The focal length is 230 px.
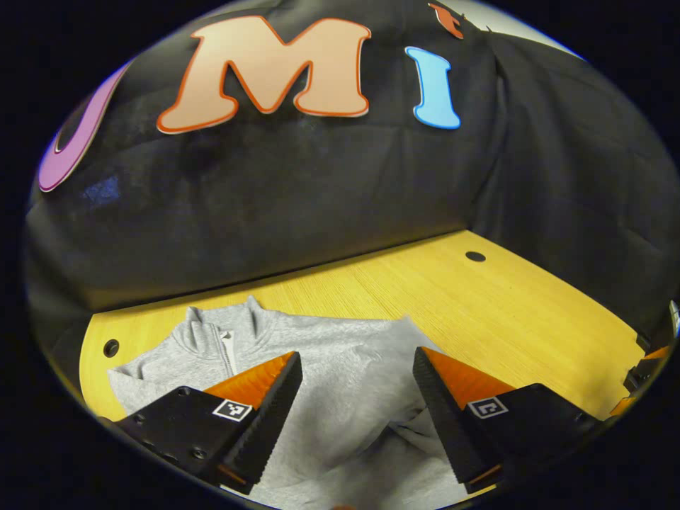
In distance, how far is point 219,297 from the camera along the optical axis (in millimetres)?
384

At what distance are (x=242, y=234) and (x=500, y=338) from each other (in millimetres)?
467

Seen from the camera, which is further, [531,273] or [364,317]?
[531,273]

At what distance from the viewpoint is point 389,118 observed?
1.173ft

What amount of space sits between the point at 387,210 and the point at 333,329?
30.0cm

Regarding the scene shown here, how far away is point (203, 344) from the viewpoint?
10.32 inches

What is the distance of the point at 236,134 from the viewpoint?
0.27 meters

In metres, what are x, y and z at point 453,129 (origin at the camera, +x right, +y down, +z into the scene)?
(0.272, -0.355, 0.428)

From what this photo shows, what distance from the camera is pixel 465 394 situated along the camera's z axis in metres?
0.07

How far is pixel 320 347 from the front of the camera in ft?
0.86

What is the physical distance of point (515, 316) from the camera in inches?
11.97

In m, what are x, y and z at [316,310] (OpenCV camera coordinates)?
(-0.039, 0.102, 0.356)

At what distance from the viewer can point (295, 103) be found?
27.8 centimetres

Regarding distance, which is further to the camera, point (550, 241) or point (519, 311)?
point (550, 241)

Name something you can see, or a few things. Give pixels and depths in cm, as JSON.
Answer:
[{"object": "grey garment", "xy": [334, 367], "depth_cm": 22.6}]

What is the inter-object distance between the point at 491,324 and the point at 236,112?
0.55m

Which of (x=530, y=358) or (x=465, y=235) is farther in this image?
(x=465, y=235)

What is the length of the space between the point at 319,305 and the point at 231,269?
17.9 cm
